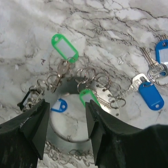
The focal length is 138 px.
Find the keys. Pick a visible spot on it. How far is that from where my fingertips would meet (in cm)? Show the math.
Where the fingertips would meet: at (67, 102), depth ≈ 14.9 cm
Keys: at (136, 82), depth ≈ 19.9 cm
Forward = object depth - fingertip depth = 19.9 - 14.9 = 5.0 cm
Right of the fingertips ≈ 9.9 cm
Down from the fingertips ≈ -2.3 cm
Total distance = √(forward² + right² + down²) = √(5.0² + 9.9² + (-2.3)²) = 11.3 cm
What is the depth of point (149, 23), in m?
0.181
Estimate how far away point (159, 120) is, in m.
0.208
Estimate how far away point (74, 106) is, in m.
0.222
